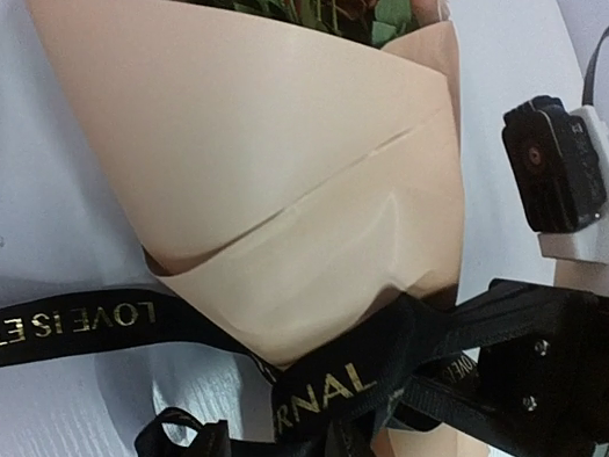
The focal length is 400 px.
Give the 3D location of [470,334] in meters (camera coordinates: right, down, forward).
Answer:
(0.058, 0.036, 0.126)

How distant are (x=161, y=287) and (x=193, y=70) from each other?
0.347 ft

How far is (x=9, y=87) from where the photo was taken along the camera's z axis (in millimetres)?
122

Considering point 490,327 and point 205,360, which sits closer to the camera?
point 490,327

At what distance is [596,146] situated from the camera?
127mm

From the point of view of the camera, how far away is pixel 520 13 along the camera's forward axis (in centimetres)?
39.9

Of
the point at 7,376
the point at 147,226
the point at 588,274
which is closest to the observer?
the point at 147,226

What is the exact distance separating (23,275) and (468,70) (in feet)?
1.108

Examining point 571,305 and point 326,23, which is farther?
point 326,23

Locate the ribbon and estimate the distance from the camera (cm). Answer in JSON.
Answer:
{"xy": [38, 331], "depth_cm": 12.0}

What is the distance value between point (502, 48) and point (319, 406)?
39.1cm

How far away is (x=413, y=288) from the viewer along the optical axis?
127 millimetres

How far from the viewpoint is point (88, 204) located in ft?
0.458

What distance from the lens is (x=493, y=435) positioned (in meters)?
0.118

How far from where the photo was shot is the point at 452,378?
0.454ft

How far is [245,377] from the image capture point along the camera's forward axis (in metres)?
0.171

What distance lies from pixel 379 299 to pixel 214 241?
0.057 m

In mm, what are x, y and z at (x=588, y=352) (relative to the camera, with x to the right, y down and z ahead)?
(107, 45, 117)
